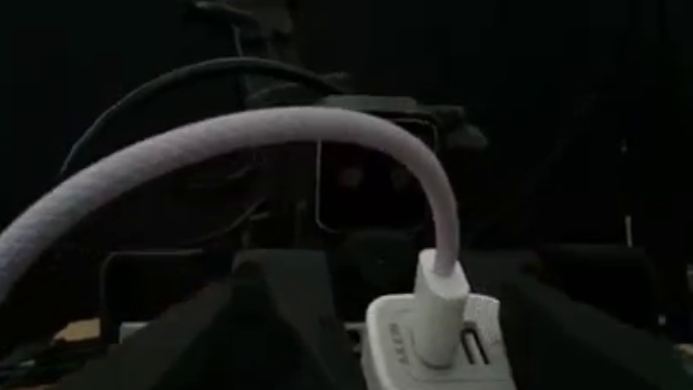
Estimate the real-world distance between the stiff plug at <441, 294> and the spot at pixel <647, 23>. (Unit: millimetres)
~534 millimetres
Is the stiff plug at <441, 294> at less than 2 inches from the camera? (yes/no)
No
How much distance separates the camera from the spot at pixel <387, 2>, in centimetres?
~94.3 centimetres
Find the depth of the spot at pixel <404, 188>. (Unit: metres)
~0.200 metres
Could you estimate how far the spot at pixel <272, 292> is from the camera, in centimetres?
~15.3 centimetres
